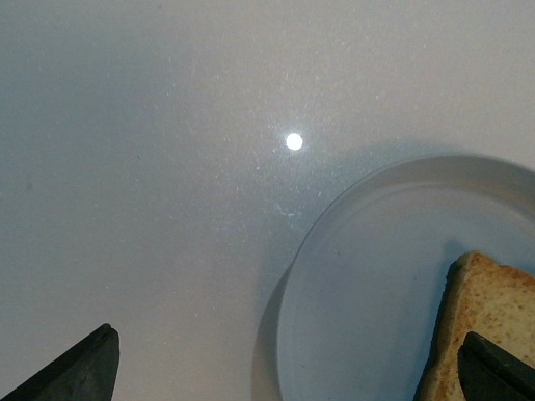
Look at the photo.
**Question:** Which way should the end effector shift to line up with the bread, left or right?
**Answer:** right

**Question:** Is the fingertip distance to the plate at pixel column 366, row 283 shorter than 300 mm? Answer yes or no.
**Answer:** yes

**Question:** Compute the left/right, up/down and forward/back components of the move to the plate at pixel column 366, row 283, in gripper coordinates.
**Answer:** right: 54 mm, down: 54 mm and forward: 106 mm

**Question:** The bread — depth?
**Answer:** roughly 204 mm

